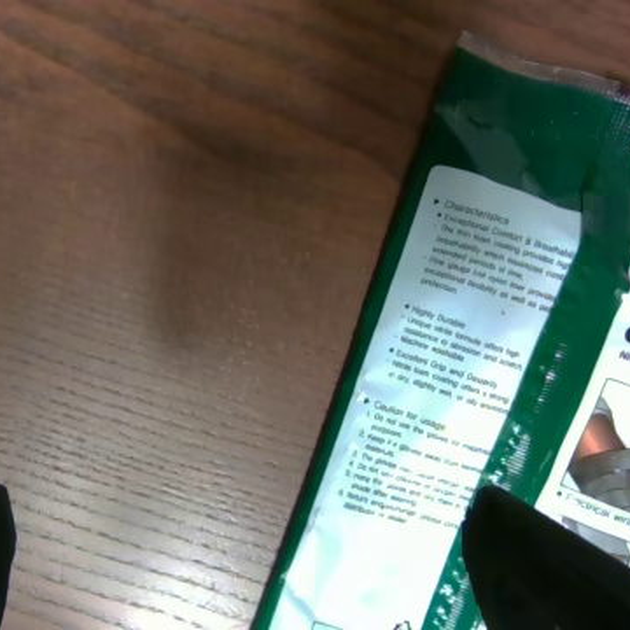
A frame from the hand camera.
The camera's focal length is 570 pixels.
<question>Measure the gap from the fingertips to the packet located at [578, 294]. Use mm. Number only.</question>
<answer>142</answer>
